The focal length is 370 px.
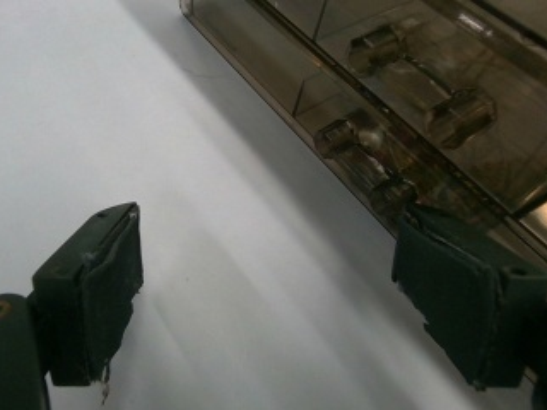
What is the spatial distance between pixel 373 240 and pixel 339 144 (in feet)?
0.11

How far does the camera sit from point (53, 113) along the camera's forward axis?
0.13m

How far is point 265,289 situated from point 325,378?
0.097ft

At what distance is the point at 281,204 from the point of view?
129 millimetres

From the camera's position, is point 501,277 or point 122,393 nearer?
point 501,277

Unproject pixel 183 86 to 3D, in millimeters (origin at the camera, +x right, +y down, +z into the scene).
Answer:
(-37, -49, 149)

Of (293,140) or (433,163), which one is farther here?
(293,140)

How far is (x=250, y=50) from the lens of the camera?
144mm

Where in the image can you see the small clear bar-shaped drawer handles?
(409,72)

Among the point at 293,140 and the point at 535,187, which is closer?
the point at 535,187

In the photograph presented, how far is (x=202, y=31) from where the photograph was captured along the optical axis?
163mm

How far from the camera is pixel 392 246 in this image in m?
0.13

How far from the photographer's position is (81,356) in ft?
0.21

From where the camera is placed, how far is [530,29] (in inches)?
2.73

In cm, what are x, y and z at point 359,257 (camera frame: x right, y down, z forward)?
(2.8, 1.7, 12.4)

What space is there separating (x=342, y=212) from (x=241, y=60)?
76mm

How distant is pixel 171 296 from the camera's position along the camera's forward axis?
109 millimetres
